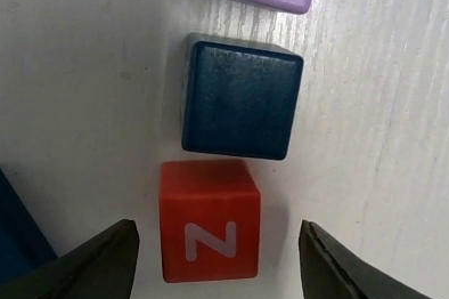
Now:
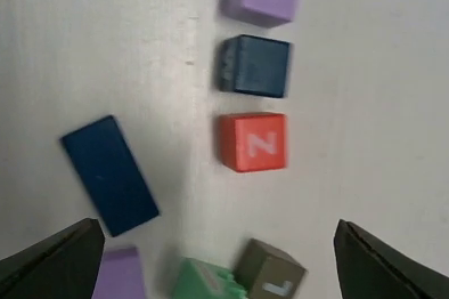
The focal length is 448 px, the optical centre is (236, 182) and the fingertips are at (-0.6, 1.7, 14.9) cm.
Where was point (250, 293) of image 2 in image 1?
out of view
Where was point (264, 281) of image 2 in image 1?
out of view
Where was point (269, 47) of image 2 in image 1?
[257, 65]
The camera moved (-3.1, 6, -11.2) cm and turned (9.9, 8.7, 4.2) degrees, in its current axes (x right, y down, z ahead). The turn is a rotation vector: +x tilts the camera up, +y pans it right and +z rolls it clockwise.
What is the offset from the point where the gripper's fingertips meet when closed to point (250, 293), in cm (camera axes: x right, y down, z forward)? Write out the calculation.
Same point in image 1: out of view, so can't triangulate
Estimated depth ≈ 25.4 cm
Right of the camera = (x - centre x) · depth / focal length = (250 - 236) · 25.4 / 448 = 0.8 cm
Down from the camera = (y - centre y) · depth / focal length = (293 - 182) · 25.4 / 448 = 6.3 cm
Offset = (right, down, depth) - fingertips = (0.8, 6.3, 25.4) - (-0.6, 1.7, 14.9) = (1.4, 4.6, 10.5) cm
Would closing now pinch that exact spot? no
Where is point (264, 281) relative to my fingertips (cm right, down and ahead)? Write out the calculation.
Same point in image 1: out of view, so can't triangulate
Estimated depth ≈ 25.5 cm
Right of the camera = (x - centre x) · depth / focal length = (264 - 236) · 25.5 / 448 = 1.6 cm
Down from the camera = (y - centre y) · depth / focal length = (281 - 182) · 25.5 / 448 = 5.6 cm
Offset = (right, down, depth) - fingertips = (1.6, 5.6, 25.5) - (-0.6, 1.7, 14.9) = (2.2, 3.9, 10.6) cm
Would closing now pinch that exact spot? no
